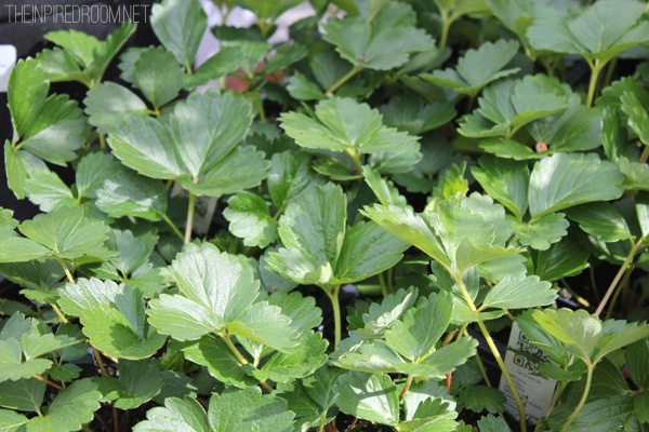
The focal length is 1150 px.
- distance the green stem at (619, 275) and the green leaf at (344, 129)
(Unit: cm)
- about 18.5 cm
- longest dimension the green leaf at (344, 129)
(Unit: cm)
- about 8.3 cm
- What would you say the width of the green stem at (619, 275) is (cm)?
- about 0.3 cm
